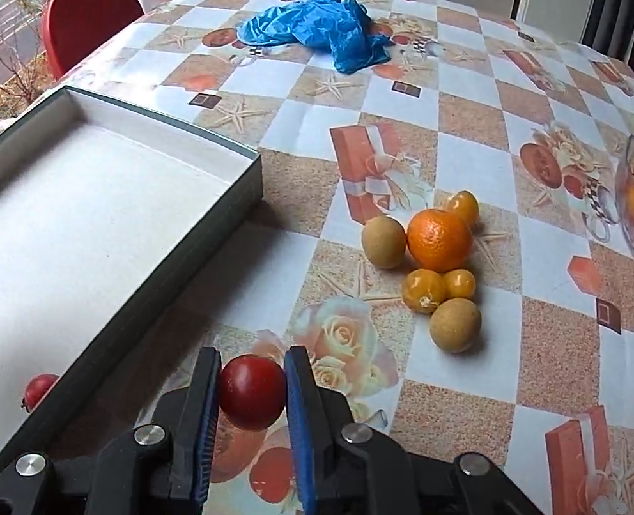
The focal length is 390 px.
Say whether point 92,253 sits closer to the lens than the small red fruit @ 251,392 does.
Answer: nope
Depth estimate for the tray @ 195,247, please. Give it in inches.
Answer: Roughly 7.6 in from the viewpoint.
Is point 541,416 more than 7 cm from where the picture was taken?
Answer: yep
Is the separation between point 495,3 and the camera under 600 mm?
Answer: nope
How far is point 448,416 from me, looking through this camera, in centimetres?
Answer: Looks like 17.3 cm.
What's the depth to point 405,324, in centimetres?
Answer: Point 405,324 sits about 20.0 cm away.
